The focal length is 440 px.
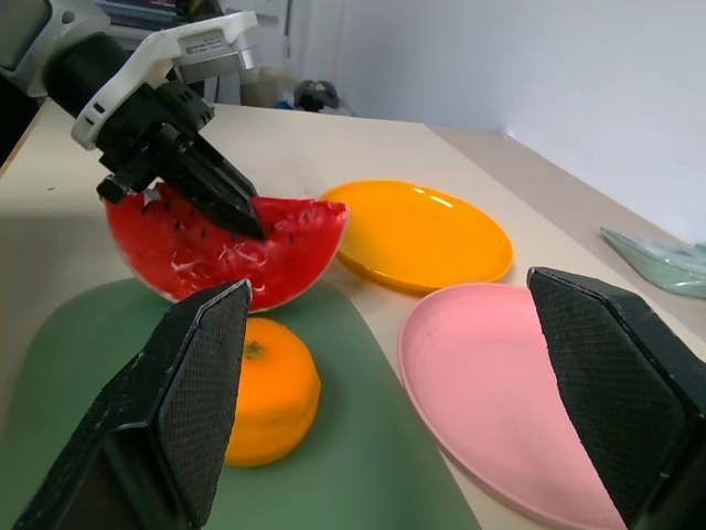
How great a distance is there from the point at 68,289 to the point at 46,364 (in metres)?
0.07

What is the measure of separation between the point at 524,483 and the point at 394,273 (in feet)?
0.64

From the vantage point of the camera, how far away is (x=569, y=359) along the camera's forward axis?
0.275ft

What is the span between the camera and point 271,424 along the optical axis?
19.8 cm

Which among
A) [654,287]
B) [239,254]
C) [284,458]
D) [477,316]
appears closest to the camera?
[284,458]

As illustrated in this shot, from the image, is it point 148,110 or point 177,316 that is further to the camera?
point 148,110

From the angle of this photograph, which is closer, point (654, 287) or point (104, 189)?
point (104, 189)

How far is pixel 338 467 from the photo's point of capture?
8.78 inches

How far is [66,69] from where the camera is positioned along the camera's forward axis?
22.9 cm

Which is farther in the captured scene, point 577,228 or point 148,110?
point 577,228

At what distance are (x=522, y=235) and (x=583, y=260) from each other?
0.07 metres

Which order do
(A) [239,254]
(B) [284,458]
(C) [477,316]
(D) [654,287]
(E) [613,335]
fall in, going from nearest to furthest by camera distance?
1. (E) [613,335]
2. (B) [284,458]
3. (A) [239,254]
4. (C) [477,316]
5. (D) [654,287]

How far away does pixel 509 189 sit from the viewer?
0.63m

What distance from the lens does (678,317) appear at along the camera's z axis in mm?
418

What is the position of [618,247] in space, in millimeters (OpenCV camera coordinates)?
(324, -19, 517)

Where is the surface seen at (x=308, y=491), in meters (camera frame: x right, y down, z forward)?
(-0.019, 0.111, 0.210)

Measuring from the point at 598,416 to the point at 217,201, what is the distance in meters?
0.23

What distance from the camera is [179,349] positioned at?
6.5 cm

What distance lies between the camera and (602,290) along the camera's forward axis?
0.08 metres

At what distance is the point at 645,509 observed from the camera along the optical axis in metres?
0.06

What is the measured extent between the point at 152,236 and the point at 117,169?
0.04m

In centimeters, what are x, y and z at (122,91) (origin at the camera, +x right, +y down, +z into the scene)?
(-11.4, -8.8, 21.9)

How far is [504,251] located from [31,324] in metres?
0.39
